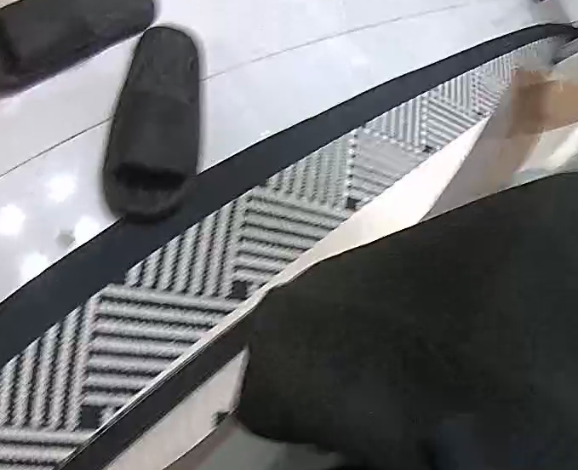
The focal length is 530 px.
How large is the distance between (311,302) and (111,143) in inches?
25.43

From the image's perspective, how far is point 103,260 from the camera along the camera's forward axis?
660 mm

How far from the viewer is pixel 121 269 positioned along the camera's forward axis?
66.9cm

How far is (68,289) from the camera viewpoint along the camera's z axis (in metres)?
0.624

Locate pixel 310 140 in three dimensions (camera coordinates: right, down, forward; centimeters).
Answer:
(3.4, -16.6, 92.1)

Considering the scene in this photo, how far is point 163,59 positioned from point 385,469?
76.1 centimetres

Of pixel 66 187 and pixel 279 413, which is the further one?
pixel 66 187

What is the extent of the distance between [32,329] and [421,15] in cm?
119.0

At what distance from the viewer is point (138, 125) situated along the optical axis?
694 millimetres

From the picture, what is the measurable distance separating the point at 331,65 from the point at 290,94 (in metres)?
0.143

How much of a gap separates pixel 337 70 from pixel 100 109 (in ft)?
1.686

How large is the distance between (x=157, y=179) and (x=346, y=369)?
0.652 m

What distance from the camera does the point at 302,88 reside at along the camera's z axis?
983mm

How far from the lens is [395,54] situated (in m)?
1.175

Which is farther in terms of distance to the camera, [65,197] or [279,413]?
[65,197]

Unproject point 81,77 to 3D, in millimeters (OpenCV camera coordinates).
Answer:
(-327, -243, 739)

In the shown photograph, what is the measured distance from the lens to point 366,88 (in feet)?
3.529

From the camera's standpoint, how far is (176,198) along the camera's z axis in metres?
0.730

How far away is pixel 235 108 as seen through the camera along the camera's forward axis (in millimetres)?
884

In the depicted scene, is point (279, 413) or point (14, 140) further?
point (14, 140)

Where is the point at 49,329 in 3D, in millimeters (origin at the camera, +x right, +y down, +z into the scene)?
(-300, 104, 592)
